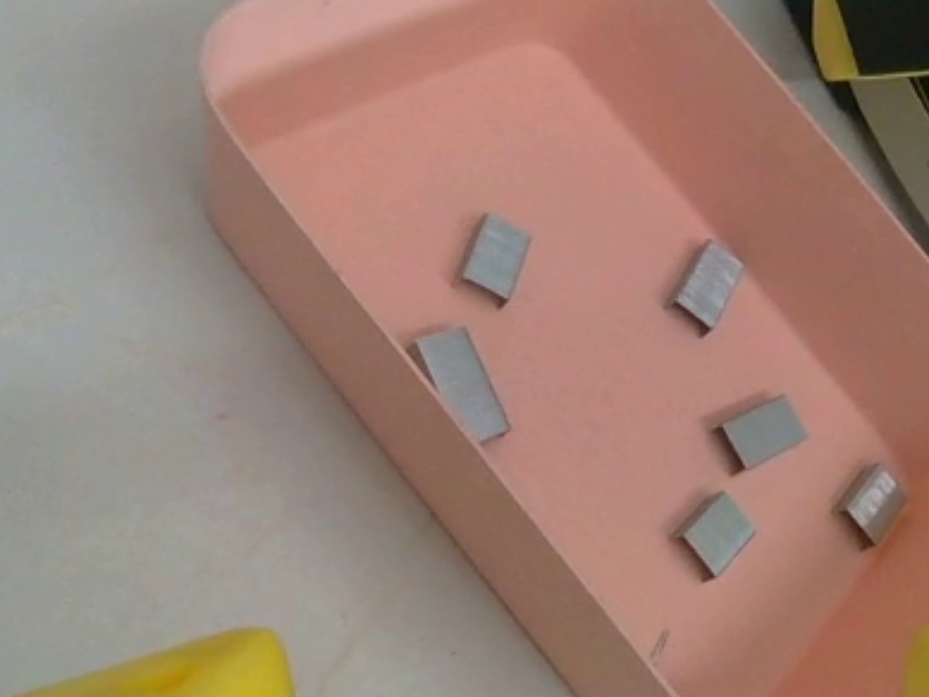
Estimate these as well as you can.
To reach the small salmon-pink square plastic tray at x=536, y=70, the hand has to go left.
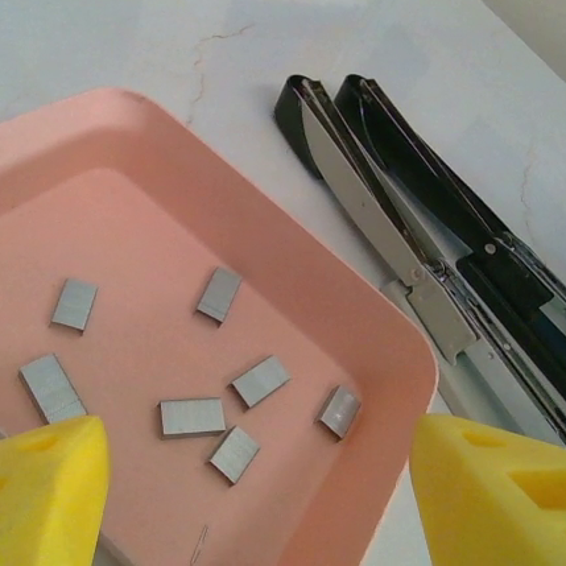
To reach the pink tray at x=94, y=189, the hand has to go left.
